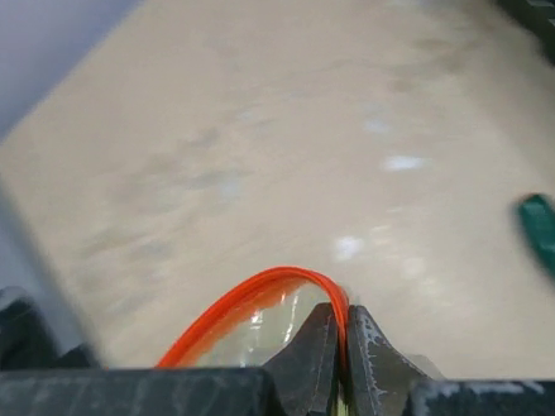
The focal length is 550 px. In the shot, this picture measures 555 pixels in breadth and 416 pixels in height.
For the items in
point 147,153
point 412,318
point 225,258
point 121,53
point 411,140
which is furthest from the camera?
point 121,53

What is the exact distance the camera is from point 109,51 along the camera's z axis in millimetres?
539

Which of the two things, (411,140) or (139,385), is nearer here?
(139,385)

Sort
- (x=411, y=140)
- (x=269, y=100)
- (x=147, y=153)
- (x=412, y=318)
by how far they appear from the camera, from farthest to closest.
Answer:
1. (x=147, y=153)
2. (x=269, y=100)
3. (x=411, y=140)
4. (x=412, y=318)

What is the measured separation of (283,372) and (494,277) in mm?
265

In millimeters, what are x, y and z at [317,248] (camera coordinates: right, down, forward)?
(29, 28, 379)

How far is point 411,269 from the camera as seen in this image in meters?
0.346

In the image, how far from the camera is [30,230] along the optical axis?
1.641 feet

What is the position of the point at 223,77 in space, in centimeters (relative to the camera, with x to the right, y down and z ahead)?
(-4.4, -11.0, 46.7)

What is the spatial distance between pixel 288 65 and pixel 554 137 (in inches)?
8.40

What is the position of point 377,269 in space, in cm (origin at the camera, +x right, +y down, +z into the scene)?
(6.6, 4.0, 35.6)

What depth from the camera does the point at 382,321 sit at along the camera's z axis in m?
0.343

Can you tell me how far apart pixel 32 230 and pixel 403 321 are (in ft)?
1.092

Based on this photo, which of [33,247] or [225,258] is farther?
[33,247]

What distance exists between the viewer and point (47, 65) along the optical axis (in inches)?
22.15

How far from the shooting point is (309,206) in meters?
0.393

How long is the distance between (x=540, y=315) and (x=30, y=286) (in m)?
0.381

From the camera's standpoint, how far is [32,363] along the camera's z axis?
411 mm

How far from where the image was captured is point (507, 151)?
13.51 inches

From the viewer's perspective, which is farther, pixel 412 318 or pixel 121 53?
pixel 121 53

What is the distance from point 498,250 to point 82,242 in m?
0.326

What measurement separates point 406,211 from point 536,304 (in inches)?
3.93

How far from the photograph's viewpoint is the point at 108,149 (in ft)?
1.622
